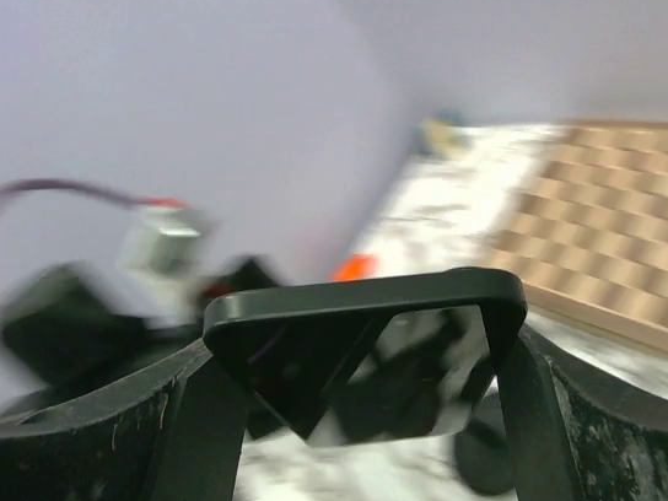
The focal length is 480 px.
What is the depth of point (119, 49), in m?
0.613
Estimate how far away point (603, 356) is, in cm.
49.5
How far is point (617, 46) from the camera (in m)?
0.559
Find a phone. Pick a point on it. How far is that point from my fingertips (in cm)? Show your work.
Where the fingertips would meet: at (376, 325), depth ≈ 14.9 cm
Phone: at (383, 357), depth ≈ 11.7 cm
Ahead = object depth - fingertip depth = 11.7 - 14.9 = -3.2 cm
Right of the fingertips ≈ 0.3 cm
Down from the fingertips ≈ 0.4 cm
Distance = √(ahead² + right² + down²) = √((-3.2)² + 0.3² + 0.4²) = 3.2 cm
